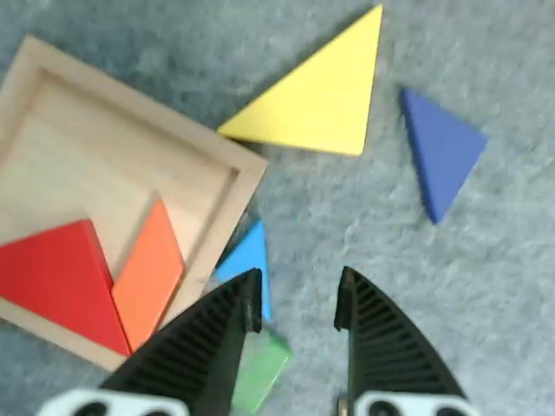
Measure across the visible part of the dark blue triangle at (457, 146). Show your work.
Actual size ≈ 3.4 cm
Endpoints: (413, 157), (485, 140)
Apparent size = √((485 − 413)² + (157 − 140)²) = 74 px
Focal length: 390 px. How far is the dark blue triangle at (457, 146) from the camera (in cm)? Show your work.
Distance from the camera = focal length × actual size / apparent size = 390 × 3.4 / 74 = 17.9 cm
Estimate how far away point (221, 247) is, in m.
0.18
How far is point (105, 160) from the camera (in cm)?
18.4
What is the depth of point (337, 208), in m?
0.19
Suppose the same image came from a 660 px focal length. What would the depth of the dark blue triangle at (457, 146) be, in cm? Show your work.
Distance from the camera = focal length × actual size / apparent size = 660 × 3.4 / 74 = 30.3 cm
